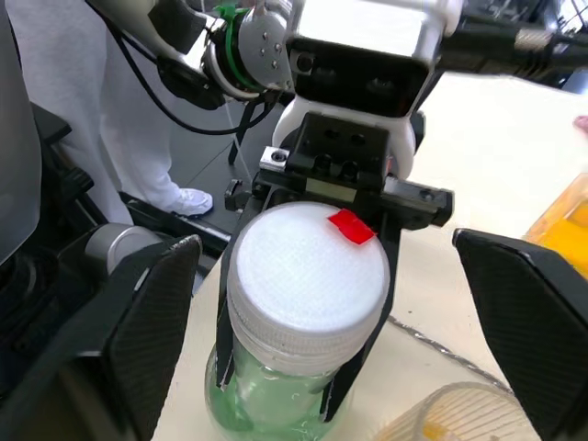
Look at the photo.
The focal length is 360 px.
Let me know whether the small white cap exceeds 0.08 meters in width. Yes or no?
no
I want to know how far the small white cap is from the camera.
0.087 meters
